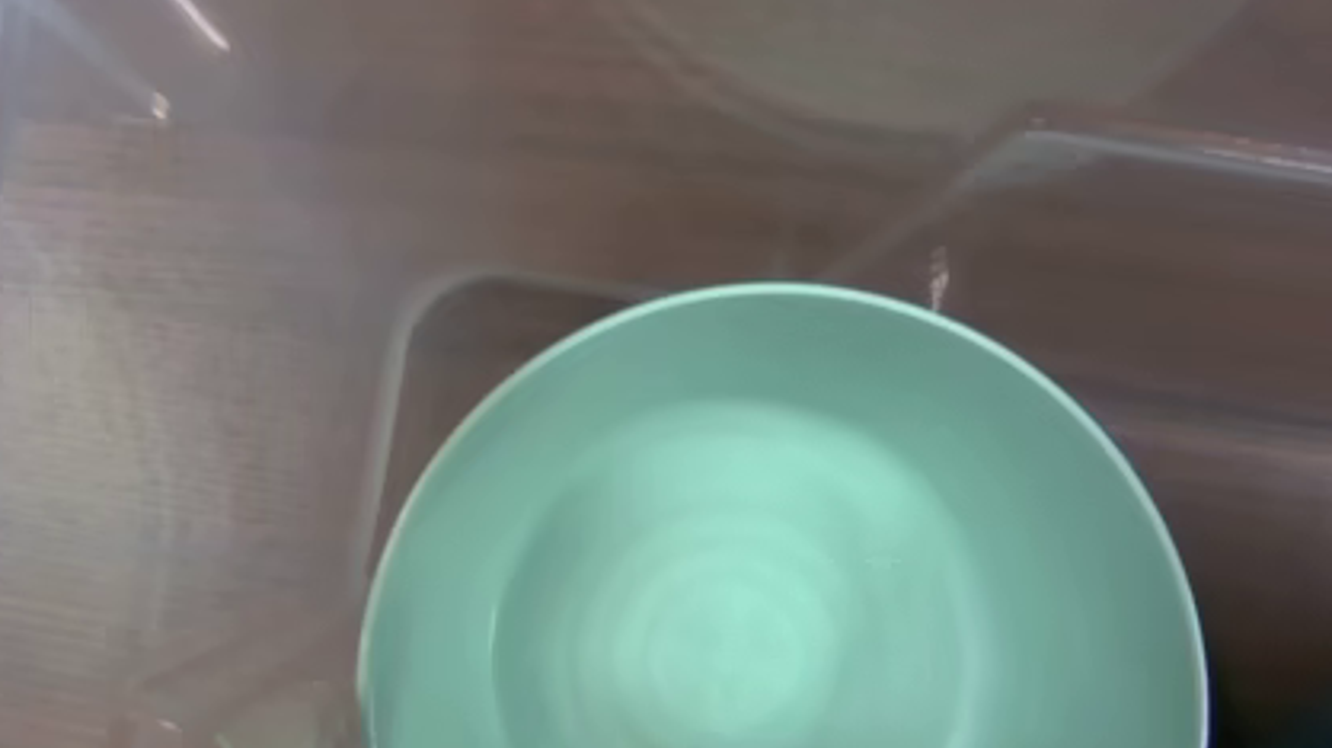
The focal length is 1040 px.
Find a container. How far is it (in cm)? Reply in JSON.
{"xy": [327, 148], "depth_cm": 21.8}
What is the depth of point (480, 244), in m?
0.216
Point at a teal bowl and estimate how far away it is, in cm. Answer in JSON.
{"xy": [780, 589], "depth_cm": 18.5}
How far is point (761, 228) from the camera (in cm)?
21.2
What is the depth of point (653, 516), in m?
0.185
